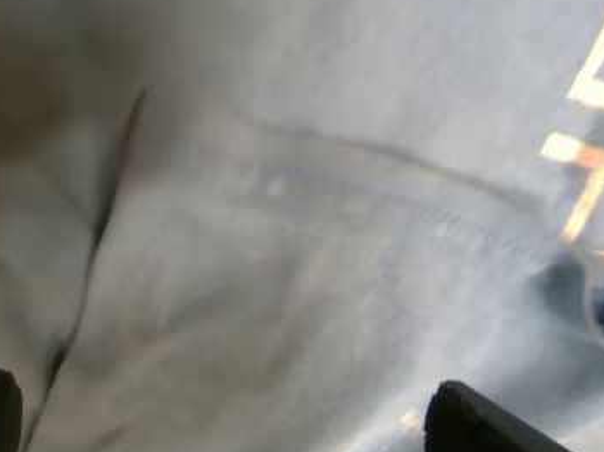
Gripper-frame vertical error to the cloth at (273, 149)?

Up by 2.6 centimetres

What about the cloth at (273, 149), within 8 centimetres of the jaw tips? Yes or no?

Yes

